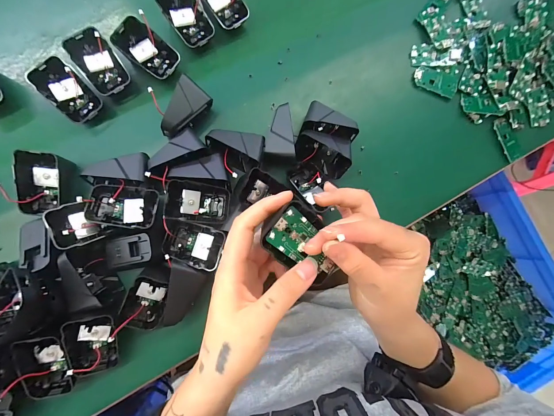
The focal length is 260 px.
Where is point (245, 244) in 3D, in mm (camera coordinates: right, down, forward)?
(-23, 28, 195)

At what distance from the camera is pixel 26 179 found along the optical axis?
0.922 feet

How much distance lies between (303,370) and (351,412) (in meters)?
0.100

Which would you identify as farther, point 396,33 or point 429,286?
point 429,286

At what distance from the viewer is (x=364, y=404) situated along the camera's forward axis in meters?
0.227

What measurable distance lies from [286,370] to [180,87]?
0.346 metres

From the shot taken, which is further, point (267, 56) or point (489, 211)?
point (489, 211)

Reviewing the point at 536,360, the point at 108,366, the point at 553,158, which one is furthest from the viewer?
the point at 553,158

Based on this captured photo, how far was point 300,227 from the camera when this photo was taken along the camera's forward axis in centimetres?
20.1

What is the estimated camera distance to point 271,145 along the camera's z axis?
11.98 inches

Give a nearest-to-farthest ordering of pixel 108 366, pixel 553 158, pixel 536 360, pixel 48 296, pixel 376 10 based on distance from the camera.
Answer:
pixel 48 296, pixel 108 366, pixel 376 10, pixel 536 360, pixel 553 158

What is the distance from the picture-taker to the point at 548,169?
1018 mm

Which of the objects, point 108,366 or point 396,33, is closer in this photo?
point 108,366

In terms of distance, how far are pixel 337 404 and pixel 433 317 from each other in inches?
19.93

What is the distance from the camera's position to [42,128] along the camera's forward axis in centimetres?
31.6

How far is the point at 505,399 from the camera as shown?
259mm

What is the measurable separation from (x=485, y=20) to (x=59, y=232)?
60.9 cm

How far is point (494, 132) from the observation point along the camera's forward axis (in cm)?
37.0

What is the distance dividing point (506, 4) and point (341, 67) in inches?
11.29

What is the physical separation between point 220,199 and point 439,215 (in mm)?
614

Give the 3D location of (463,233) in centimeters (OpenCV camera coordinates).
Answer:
(49.6, 6.8, 69.0)

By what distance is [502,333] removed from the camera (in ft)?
2.132

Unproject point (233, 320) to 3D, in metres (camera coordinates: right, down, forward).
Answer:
(-0.030, 0.078, 0.180)
